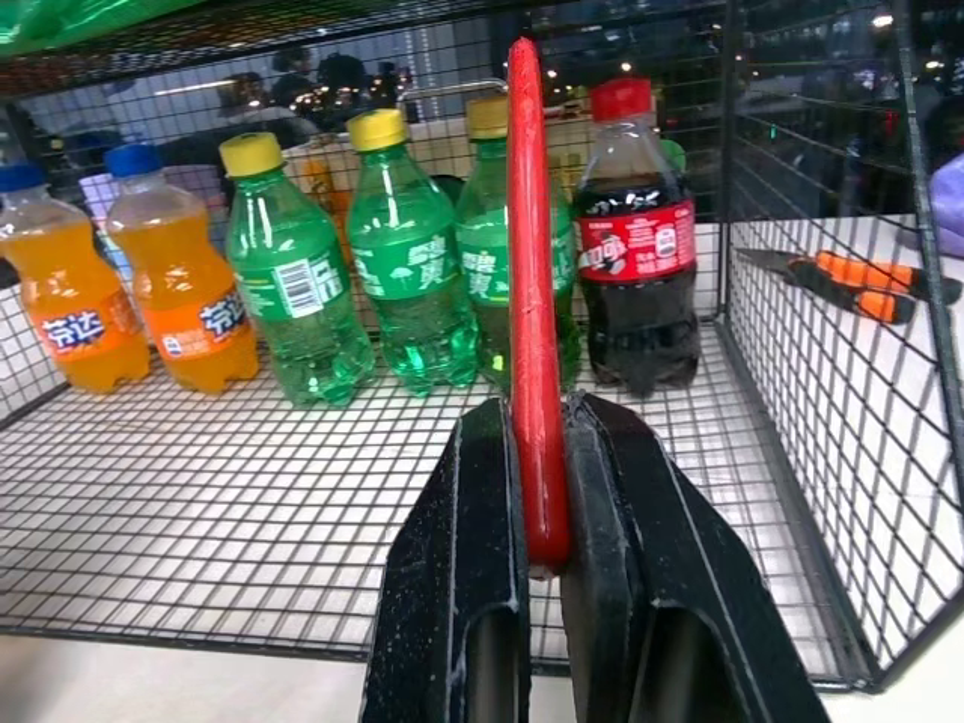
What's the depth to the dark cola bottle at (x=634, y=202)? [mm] 291 millimeters or so.
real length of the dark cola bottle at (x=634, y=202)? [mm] Estimated 161 millimeters.
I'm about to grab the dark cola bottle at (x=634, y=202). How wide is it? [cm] 5.7 centimeters, roughly.
